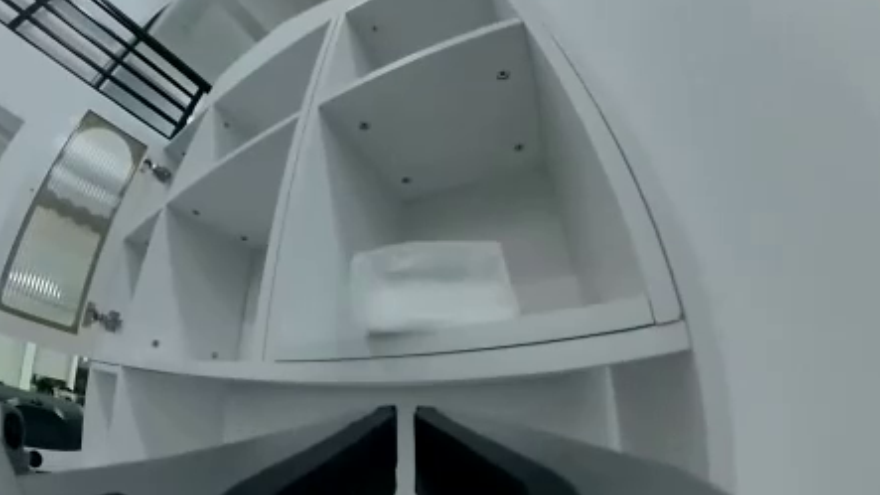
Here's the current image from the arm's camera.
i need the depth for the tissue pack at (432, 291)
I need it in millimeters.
approximately 193 mm

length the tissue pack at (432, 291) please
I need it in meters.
approximately 0.108 m

